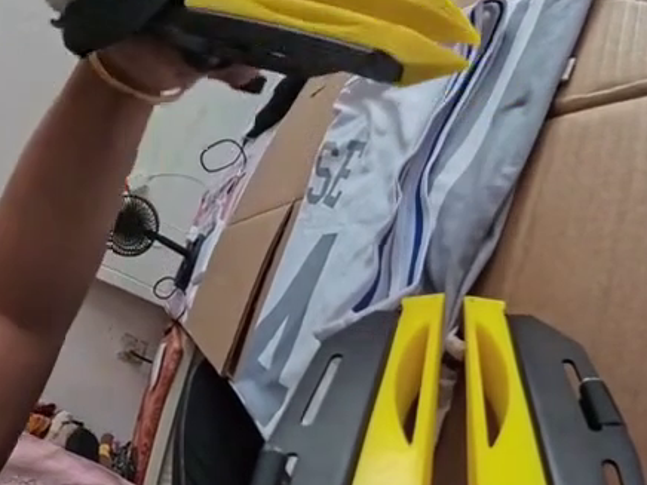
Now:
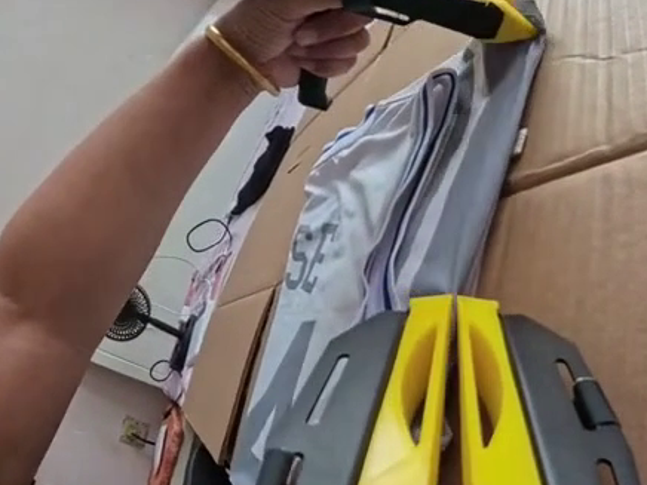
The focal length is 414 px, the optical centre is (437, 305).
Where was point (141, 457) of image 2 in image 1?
[138, 374]
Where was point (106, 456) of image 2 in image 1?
[103, 371]
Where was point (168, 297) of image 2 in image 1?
[177, 215]
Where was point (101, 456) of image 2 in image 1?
[98, 371]
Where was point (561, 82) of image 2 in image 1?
[613, 19]
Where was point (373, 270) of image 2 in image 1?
[406, 180]
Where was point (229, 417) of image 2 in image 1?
[235, 331]
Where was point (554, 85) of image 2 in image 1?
[606, 21]
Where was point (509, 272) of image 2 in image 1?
[551, 186]
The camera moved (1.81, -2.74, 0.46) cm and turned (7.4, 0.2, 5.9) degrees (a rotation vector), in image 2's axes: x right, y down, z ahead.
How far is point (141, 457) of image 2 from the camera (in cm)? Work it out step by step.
In image 1: (138, 374)
Lens distortion: too large to triangulate
Depth ≈ 158.8 cm
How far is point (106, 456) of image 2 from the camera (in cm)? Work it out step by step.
In image 1: (103, 371)
Lens distortion: too large to triangulate
Depth ≈ 151.3 cm
